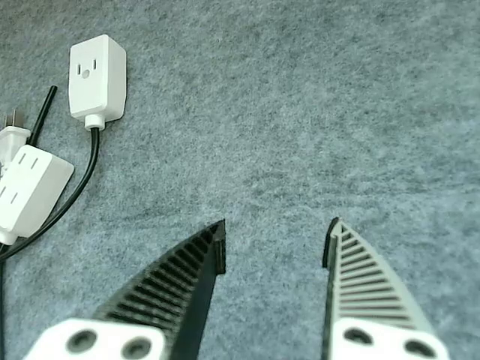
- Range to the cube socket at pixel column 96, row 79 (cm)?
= 19.7
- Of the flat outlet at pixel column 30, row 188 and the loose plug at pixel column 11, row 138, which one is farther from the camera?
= loose plug
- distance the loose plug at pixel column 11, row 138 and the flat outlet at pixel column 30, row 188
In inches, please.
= 2.0
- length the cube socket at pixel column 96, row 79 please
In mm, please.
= 56
